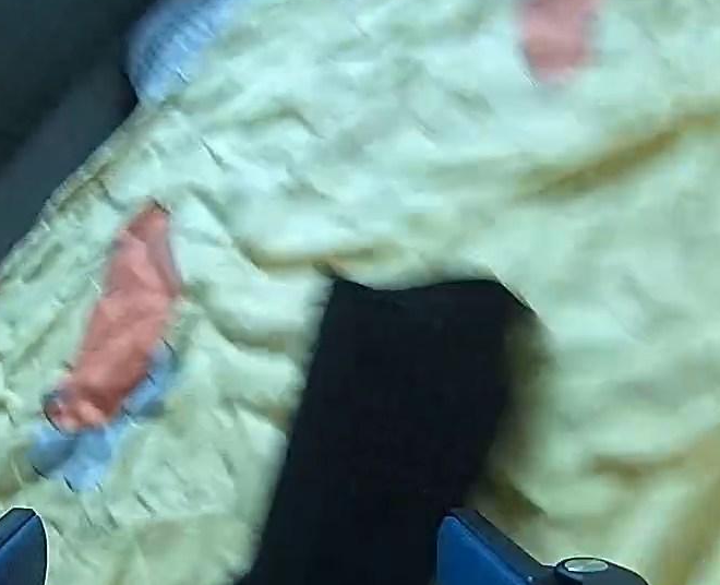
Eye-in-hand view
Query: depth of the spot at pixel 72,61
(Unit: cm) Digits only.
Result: 131.8
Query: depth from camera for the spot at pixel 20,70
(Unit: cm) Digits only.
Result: 129.4
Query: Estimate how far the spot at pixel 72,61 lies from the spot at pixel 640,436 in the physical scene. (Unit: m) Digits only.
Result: 1.342
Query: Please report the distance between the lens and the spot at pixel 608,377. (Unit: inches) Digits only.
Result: 7.6
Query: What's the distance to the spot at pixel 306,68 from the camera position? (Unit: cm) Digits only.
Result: 47.4
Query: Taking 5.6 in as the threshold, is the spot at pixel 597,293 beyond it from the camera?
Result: Yep.
